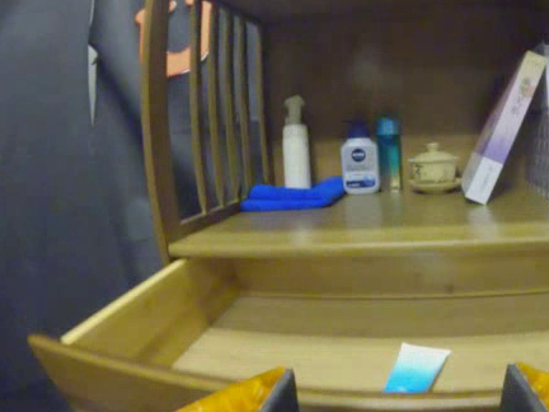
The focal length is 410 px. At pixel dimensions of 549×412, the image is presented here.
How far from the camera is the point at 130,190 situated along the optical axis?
124.4 centimetres

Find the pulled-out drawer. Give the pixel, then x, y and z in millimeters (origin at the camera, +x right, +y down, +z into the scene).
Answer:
(113, 391), at (-116, 131, 225)

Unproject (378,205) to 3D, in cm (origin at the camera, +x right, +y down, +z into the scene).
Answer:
(14.3, -0.1, 55.7)

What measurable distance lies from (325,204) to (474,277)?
23.9 centimetres

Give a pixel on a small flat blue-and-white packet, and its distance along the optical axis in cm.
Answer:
[417, 368], 33.1 cm

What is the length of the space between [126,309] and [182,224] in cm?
16.7

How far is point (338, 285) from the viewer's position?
50.7 cm

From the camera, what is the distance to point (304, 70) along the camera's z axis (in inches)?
27.64

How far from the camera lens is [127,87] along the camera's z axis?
116.6 cm

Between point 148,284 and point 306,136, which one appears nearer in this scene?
point 148,284

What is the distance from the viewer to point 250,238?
17.65 inches

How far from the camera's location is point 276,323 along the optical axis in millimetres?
470

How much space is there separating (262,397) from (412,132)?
0.624 meters

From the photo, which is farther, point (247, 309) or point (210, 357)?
point (247, 309)

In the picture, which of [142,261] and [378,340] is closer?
[378,340]

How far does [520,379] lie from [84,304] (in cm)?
128.6

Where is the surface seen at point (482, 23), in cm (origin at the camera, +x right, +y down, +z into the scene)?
(33.4, -37.4, 57.8)

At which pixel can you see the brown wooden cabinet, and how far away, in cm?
(406, 117), 65.5 cm

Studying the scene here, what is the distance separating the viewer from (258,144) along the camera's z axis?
72.6 cm

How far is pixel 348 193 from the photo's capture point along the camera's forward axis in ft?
2.219
